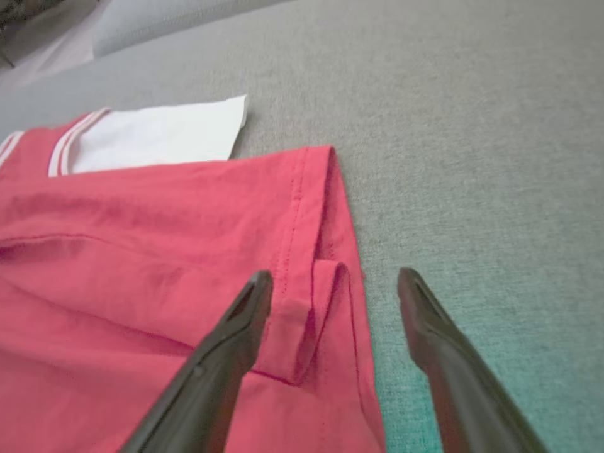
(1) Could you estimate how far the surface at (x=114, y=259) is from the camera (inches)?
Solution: About 5.7 in.
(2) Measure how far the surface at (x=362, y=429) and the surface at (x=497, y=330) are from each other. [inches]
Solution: About 2.6 in.
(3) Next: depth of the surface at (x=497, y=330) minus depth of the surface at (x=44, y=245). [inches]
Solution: About -1.6 in.
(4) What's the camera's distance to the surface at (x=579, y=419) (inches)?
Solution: About 3.9 in.
